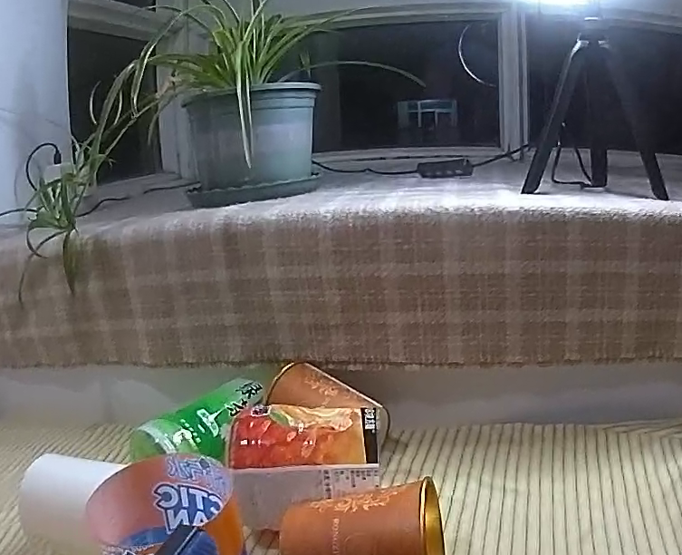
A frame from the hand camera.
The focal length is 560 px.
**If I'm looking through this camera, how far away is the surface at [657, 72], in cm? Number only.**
98.1

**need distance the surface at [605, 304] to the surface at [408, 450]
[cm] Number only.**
19.7

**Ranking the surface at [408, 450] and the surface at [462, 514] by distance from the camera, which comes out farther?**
surface at [408, 450]

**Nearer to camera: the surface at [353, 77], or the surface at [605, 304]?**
surface at [605, 304]

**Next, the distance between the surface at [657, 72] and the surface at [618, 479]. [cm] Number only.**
98.1

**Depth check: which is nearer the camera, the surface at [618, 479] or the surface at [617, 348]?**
surface at [618, 479]

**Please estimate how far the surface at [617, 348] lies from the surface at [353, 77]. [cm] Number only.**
92.3

